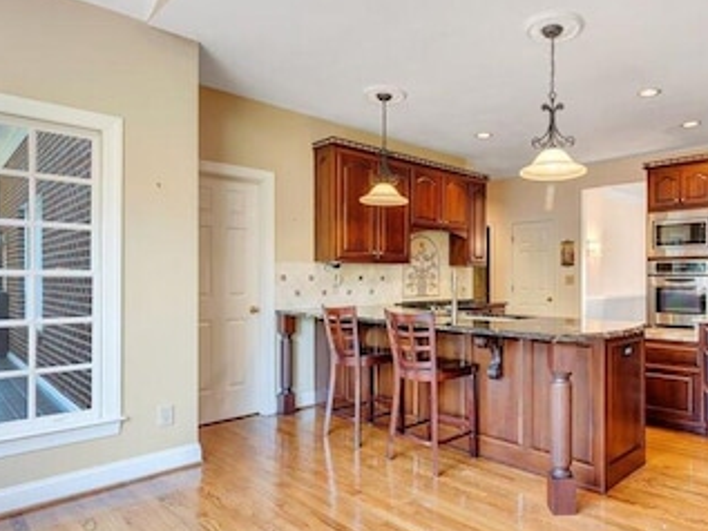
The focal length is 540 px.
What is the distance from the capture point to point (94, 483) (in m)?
3.25

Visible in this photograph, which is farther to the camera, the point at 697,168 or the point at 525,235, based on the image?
the point at 525,235

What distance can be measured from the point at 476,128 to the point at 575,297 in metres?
2.46

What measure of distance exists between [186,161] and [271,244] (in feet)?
4.48

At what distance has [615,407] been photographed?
8.97ft

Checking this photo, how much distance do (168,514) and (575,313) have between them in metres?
4.86

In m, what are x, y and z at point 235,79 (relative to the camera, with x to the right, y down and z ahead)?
(-0.80, -1.38, 4.31)

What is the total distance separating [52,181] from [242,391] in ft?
7.38

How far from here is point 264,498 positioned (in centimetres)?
295

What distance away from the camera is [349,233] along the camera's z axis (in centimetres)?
503

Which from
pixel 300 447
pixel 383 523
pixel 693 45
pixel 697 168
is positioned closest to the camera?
pixel 383 523

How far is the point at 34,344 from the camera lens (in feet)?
10.5

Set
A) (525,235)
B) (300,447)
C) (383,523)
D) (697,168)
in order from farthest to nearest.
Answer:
(525,235) → (697,168) → (300,447) → (383,523)

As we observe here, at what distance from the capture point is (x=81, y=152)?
11.0 feet

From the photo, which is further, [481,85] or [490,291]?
[490,291]

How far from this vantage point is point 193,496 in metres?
3.07

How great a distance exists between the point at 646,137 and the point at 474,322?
3.13m

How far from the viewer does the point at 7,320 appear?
3.16m

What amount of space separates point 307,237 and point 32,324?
2347mm

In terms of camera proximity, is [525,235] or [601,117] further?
[525,235]

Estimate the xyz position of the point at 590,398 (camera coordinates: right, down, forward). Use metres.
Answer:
(1.30, 0.72, 2.70)

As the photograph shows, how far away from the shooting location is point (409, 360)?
3.31 m

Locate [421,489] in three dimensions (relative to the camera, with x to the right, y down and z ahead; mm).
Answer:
(400, 1243, 2895)
